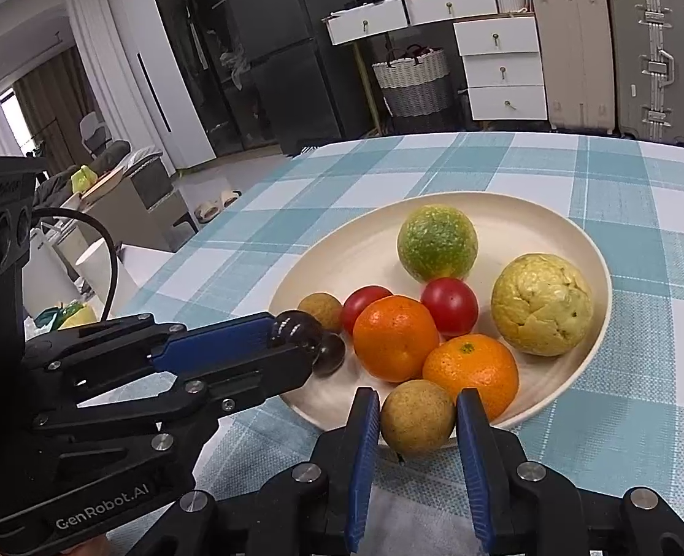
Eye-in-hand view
<question>If you measured from the camera, how much farther would the surface at x=330, y=60 be than the surface at x=211, y=493? Give it in centimeters.</question>
<answer>The surface at x=330, y=60 sits 155.3 centimeters further back.</answer>
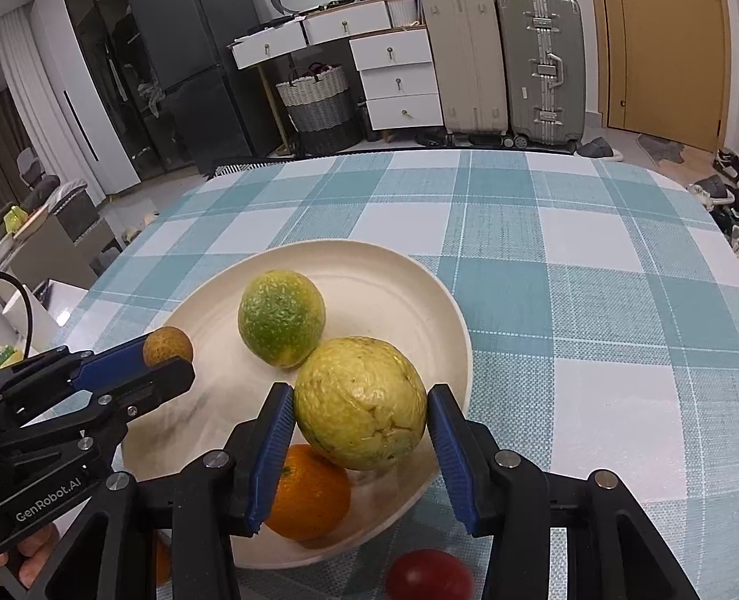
<question>If you measured from the camera, how much farther would the surface at x=264, y=83 be than the surface at x=579, y=441? Give it in centimeters.</question>
<answer>The surface at x=264, y=83 sits 140.7 centimeters further back.</answer>
